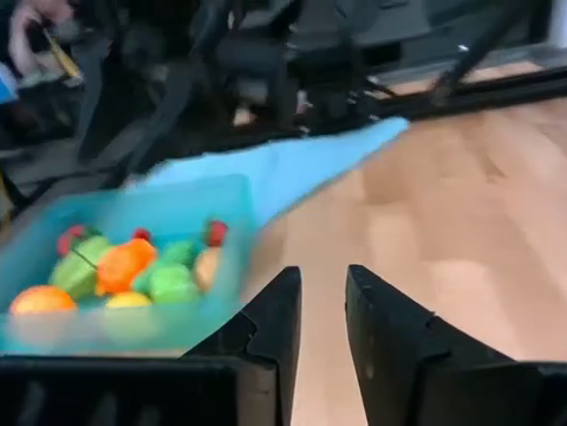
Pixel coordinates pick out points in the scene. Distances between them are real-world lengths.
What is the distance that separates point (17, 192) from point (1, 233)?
326 millimetres

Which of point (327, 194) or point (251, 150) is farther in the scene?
point (251, 150)

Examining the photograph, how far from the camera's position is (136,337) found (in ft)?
1.06

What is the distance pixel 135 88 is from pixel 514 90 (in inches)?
21.03

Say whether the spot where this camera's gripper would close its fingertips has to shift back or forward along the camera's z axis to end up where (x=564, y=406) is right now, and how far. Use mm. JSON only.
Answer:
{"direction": "back", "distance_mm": 74}

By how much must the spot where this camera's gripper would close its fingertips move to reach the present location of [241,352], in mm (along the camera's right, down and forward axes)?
(-19, 2, -48)

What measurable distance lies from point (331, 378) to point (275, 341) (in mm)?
241

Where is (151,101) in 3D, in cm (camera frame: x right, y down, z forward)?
(-10.0, -8.5, 29.3)

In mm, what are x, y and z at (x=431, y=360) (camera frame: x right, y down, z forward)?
(23, 23, 58)

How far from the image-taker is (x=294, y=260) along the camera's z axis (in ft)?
1.29

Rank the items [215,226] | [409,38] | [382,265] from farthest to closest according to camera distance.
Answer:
[409,38] > [215,226] > [382,265]

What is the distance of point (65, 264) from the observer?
1.343 ft

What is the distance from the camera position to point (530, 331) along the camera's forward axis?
273 mm

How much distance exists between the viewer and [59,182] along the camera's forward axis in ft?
9.24

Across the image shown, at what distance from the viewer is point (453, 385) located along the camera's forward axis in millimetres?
49

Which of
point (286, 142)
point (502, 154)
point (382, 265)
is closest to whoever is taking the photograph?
point (382, 265)

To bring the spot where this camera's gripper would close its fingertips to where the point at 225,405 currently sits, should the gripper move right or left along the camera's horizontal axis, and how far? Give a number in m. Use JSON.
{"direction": "left", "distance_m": 0.018}

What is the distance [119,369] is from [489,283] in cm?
34.0

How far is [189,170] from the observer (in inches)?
24.01

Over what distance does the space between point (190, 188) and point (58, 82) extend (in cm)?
172.4

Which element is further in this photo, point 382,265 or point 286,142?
point 286,142

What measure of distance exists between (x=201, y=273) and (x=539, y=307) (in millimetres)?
281

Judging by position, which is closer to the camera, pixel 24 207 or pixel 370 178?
pixel 370 178

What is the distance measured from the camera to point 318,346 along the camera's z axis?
305 millimetres

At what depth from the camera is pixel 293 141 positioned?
60.0 cm

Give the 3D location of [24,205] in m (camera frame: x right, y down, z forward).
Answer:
(-1.780, -0.052, 2.637)

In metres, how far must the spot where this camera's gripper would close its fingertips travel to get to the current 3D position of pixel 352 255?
0.28
